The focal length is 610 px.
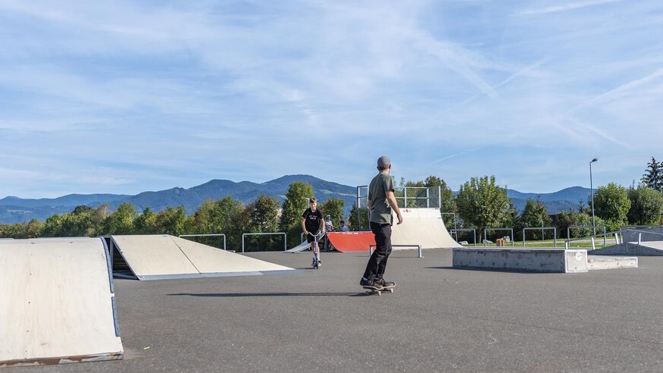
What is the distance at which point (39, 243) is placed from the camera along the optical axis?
7.02 metres

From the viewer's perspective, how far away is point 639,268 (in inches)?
549

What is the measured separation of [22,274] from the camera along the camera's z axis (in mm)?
6060

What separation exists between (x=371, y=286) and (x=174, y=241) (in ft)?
25.2

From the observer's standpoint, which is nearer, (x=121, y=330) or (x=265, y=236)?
(x=121, y=330)

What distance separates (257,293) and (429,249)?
825 inches

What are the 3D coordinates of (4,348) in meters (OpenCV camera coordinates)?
(-2.54, 1.26, 4.81)

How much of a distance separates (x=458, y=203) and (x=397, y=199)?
37.4 meters

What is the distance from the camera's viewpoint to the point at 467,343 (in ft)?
16.9

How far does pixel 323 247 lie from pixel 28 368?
25.6m

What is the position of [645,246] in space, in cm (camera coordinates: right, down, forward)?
(1088, 206, 2105)

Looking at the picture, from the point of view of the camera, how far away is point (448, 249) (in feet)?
96.5

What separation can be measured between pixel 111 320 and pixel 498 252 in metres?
10.8

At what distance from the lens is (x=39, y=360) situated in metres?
4.68

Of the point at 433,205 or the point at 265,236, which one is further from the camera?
the point at 265,236

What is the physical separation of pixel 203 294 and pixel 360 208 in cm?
2741

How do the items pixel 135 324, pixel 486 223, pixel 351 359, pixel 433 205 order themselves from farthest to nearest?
1. pixel 486 223
2. pixel 433 205
3. pixel 135 324
4. pixel 351 359

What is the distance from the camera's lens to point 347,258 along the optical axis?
21641 millimetres

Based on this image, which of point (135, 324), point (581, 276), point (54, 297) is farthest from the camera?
point (581, 276)

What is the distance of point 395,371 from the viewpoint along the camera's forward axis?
4247 mm

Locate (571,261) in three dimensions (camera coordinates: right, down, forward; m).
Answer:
(5.05, 1.57, 12.80)

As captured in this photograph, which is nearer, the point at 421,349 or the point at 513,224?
the point at 421,349

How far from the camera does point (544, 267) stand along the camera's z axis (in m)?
13.2
